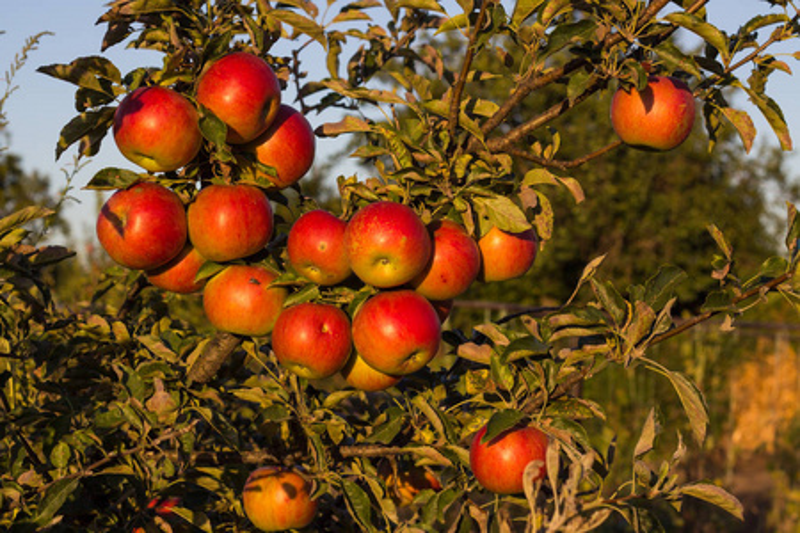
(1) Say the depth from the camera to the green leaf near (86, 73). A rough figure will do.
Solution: 103 cm
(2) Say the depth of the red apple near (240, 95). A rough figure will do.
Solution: 99 cm
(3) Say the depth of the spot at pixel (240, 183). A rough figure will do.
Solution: 105 cm
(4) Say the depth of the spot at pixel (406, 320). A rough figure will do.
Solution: 102 cm
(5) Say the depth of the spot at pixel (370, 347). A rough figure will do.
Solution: 102 cm
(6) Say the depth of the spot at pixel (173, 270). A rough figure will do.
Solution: 108 cm
